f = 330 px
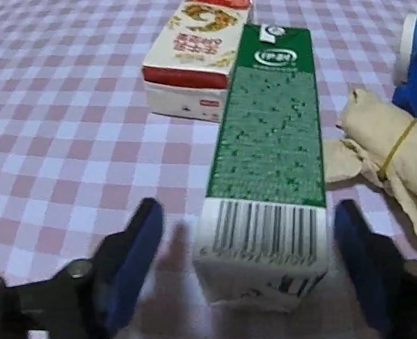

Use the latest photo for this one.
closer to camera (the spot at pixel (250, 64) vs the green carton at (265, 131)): the green carton at (265, 131)
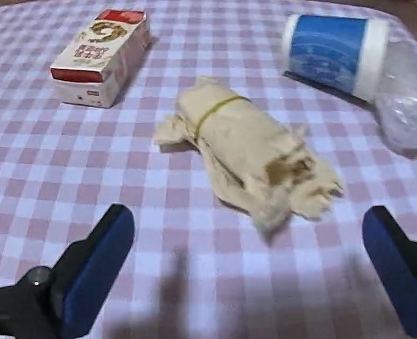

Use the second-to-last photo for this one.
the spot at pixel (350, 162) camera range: 14.6 cm
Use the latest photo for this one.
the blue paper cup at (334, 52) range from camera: 22.8 cm
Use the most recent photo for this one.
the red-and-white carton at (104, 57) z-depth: 23.7 cm
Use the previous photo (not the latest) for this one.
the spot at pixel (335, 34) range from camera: 24.4 cm
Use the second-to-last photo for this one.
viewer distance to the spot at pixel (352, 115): 15.0 cm
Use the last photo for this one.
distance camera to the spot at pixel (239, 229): 18.5 cm
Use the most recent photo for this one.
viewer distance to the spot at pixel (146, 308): 15.6 cm
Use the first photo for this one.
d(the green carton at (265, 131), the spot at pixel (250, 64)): 4.1 cm
